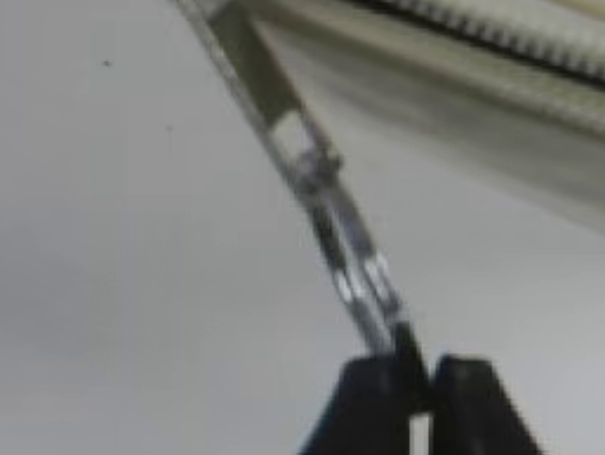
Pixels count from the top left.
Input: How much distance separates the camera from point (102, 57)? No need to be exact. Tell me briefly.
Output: Approximately 250 mm.
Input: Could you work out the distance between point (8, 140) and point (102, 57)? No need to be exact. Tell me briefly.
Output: roughly 26 mm
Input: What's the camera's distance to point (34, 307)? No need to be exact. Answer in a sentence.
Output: It's about 250 mm away.
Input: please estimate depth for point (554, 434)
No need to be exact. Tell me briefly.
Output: Maybe 236 mm.
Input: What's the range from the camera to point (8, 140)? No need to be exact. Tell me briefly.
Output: Estimated at 252 mm.
